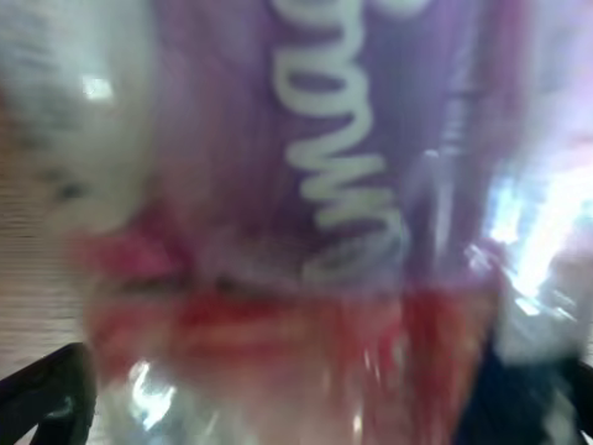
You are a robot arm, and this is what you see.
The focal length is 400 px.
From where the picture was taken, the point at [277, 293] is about 110 millimeters away.
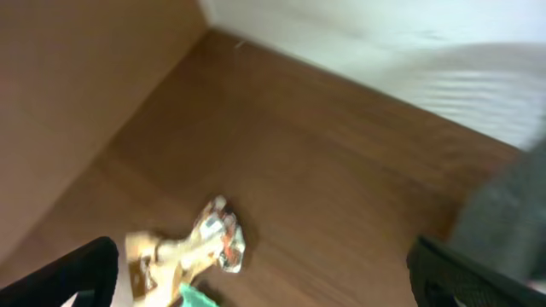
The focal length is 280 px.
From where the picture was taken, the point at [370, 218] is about 494 millimeters away.
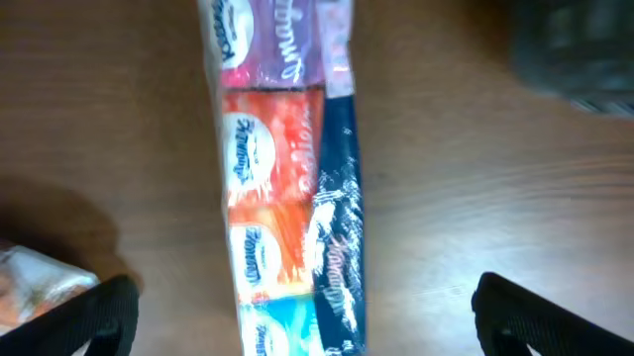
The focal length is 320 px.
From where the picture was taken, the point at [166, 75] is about 191 millimeters away.
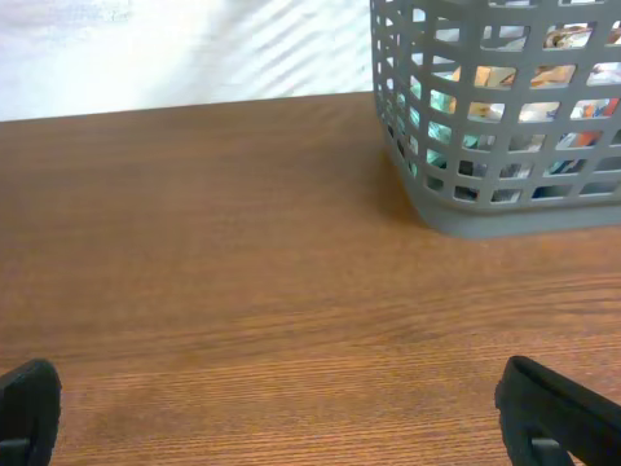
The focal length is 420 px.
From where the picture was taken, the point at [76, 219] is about 394 millimeters away.
